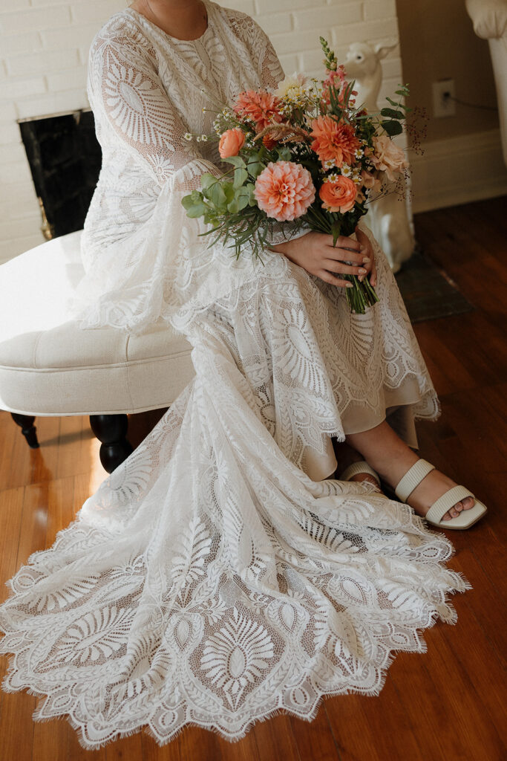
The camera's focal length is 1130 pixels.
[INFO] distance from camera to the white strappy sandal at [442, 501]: 2.18 m
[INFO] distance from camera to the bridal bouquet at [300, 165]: 1.99 m
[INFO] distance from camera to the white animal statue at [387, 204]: 3.31 m
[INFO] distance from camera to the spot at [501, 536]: 2.14 m
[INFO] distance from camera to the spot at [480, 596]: 2.01 m
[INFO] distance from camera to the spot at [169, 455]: 2.23 m
